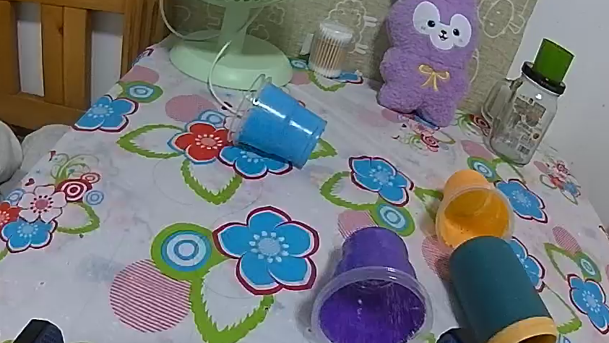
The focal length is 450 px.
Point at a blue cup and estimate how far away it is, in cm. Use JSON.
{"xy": [278, 126], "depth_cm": 42.1}
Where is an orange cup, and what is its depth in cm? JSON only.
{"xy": [473, 206], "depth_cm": 40.3}
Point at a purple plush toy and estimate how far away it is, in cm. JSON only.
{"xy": [433, 47], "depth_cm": 55.5}
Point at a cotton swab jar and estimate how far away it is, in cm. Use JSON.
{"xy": [332, 47], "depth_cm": 63.1}
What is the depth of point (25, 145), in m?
0.66
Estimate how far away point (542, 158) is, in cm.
62.8
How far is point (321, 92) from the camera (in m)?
0.61
